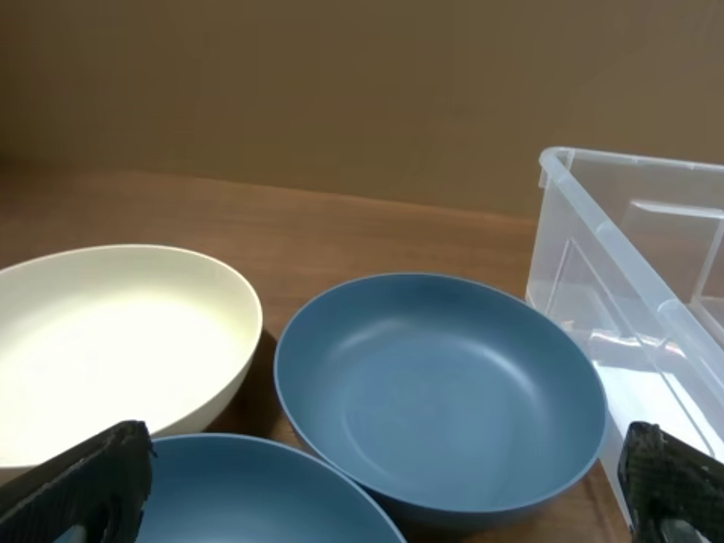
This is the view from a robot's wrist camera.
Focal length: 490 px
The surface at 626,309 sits twenty-seven centimetres from the camera.
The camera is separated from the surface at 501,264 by fifty centimetres.
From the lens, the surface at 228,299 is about thirty-six centimetres away.
